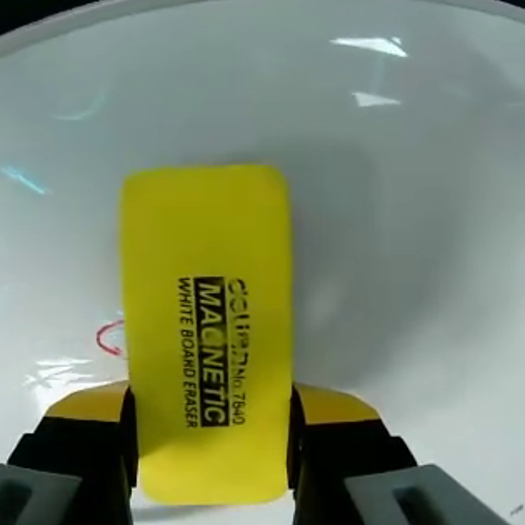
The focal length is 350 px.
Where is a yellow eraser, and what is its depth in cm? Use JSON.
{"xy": [205, 229], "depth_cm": 9.0}
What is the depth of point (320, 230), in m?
0.124
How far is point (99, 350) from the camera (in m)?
0.123
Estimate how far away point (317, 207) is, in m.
0.125
